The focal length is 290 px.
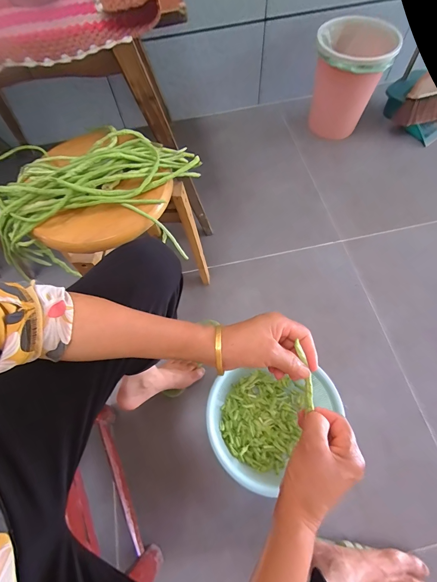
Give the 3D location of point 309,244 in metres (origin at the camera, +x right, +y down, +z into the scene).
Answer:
(0.321, -0.164, 1.015)

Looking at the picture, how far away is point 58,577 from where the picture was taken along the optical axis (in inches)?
12.95

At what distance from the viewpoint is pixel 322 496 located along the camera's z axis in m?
0.274

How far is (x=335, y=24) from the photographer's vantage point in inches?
40.58

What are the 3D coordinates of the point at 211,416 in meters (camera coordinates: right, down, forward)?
(-0.016, 0.300, 0.688)

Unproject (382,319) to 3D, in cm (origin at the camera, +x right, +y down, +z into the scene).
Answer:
(48.5, 8.3, 85.4)

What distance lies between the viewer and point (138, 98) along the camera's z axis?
2.046 feet

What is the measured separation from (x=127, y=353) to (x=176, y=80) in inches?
50.14

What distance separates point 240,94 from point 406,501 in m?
1.528

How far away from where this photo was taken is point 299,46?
4.000ft

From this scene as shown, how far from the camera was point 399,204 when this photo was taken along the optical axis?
1.013 metres

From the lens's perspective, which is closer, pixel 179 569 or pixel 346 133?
pixel 179 569

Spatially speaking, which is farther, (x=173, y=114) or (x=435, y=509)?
(x=173, y=114)

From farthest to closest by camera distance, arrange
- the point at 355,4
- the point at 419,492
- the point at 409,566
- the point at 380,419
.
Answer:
the point at 355,4, the point at 380,419, the point at 419,492, the point at 409,566

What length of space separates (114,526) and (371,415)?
0.693m

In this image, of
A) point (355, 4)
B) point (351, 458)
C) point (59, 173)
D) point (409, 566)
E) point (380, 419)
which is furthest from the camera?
point (355, 4)

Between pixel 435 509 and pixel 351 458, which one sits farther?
pixel 435 509

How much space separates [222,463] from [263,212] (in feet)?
2.914

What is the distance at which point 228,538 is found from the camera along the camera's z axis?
0.624 meters

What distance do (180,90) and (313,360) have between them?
4.301ft

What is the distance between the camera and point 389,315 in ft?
2.822

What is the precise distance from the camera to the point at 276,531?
276 mm

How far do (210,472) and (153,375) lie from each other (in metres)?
0.302
